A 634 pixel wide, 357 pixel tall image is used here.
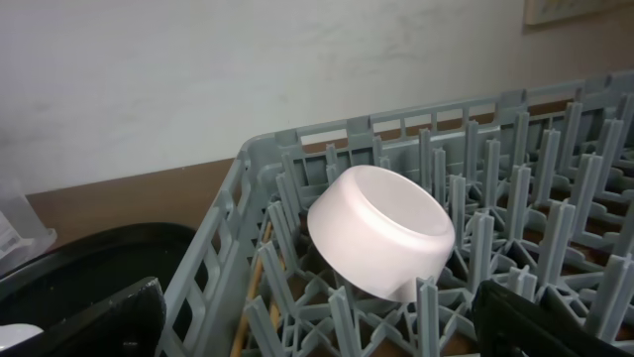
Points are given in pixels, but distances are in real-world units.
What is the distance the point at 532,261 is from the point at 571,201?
65mm

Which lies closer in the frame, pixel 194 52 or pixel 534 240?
pixel 534 240

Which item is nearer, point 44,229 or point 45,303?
point 45,303

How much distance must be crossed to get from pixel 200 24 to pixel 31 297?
0.457 meters

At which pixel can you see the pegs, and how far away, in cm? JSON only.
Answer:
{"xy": [428, 319], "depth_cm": 19.1}

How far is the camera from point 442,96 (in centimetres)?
58.1

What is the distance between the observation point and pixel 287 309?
26.8 centimetres

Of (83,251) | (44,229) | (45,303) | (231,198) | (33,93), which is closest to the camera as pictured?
(231,198)

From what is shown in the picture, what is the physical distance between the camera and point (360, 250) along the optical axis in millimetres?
217

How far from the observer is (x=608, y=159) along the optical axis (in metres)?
0.309

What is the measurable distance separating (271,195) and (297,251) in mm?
109

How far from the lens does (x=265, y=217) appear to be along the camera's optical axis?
1.312ft

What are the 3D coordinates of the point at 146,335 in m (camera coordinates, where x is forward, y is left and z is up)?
(0.087, 0.046, -0.043)

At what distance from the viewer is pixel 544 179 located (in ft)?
1.082

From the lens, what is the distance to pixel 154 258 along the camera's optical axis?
40.7 cm

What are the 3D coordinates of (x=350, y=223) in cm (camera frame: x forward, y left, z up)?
(22.3, -2.5, -3.2)

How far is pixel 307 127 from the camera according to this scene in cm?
42.0

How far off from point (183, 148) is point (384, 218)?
0.530 m
